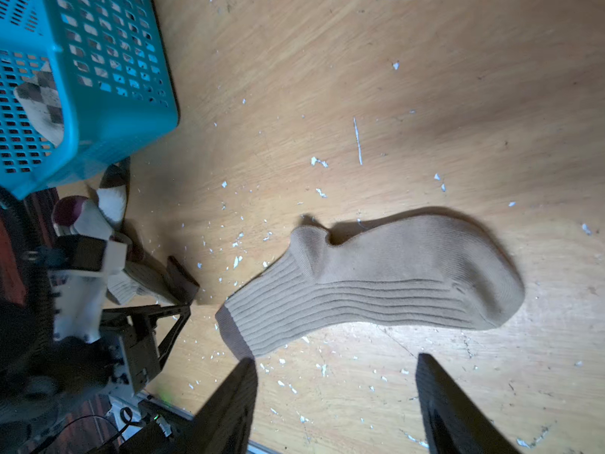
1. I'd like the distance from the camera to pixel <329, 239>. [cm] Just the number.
21.4
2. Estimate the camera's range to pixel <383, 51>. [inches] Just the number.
6.4
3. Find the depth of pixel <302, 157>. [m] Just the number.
0.214
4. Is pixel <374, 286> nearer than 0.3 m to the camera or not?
yes
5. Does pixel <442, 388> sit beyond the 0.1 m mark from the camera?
no
